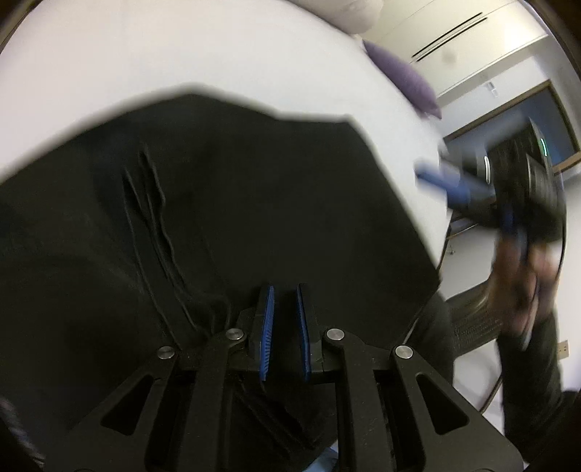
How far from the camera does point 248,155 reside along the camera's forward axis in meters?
0.15

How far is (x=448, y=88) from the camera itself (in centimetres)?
134.8

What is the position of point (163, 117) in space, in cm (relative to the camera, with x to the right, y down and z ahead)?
(-8.5, -8.4, 12.3)

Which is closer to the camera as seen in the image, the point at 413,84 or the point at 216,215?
the point at 216,215

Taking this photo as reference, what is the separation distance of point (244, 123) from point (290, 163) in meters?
0.05

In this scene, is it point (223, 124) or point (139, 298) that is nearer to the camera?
point (139, 298)

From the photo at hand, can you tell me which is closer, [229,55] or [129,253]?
[129,253]

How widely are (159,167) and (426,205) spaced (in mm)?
421

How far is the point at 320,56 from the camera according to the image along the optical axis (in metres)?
0.34

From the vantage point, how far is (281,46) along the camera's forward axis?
0.906 feet

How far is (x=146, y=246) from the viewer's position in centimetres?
10.4

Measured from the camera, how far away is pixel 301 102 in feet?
0.76

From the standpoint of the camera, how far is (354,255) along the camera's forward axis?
176mm

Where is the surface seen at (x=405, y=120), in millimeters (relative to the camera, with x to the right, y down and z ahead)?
(357, -346, 523)

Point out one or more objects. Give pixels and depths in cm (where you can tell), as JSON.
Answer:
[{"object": "white pillow", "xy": [356, 14]}, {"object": "white bed", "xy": [181, 47]}, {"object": "purple pillow", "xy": [403, 76], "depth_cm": 63.4}]

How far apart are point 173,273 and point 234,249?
39 mm

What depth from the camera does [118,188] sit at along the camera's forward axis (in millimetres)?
101

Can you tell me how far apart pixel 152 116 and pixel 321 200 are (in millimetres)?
147
